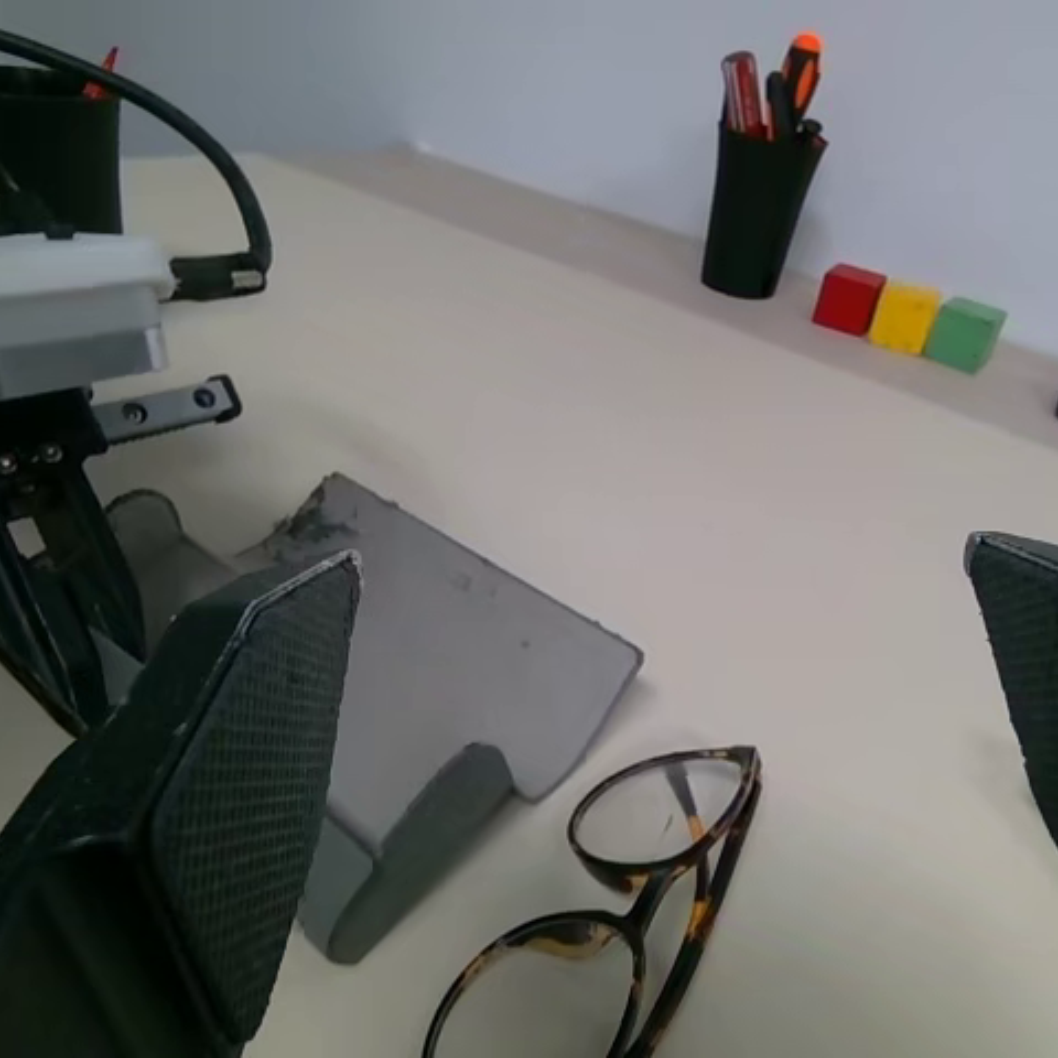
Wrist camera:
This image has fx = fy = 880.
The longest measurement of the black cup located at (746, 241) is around 11.5 cm.
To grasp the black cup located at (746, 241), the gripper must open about 6.6 cm.
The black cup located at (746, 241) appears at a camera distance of 66.9 cm.
